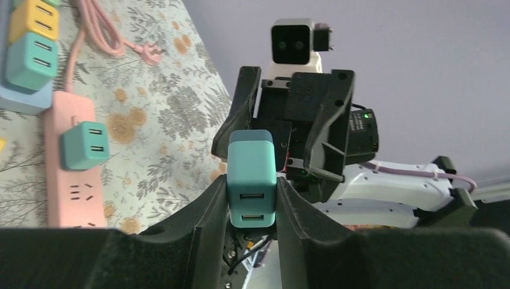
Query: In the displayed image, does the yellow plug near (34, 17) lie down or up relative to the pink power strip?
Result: up
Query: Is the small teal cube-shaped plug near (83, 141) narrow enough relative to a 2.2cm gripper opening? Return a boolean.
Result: false
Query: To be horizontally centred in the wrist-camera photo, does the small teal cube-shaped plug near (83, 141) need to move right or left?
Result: right
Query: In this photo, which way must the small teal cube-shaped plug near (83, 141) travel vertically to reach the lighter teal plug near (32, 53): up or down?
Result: up
